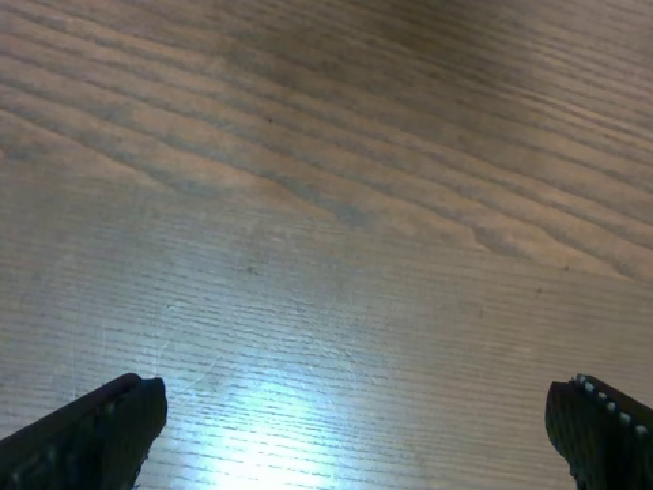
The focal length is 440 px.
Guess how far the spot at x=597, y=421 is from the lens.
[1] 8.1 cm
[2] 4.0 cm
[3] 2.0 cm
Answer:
1
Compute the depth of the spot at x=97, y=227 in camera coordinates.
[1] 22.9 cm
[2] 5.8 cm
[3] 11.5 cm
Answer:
1
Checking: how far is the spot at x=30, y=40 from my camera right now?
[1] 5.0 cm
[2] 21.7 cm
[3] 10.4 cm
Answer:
2
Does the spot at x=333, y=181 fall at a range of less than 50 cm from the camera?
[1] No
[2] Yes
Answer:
2
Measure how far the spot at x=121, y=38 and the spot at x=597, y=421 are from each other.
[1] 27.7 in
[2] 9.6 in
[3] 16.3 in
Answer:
2
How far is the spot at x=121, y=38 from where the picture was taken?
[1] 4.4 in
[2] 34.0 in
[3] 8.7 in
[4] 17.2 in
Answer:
3
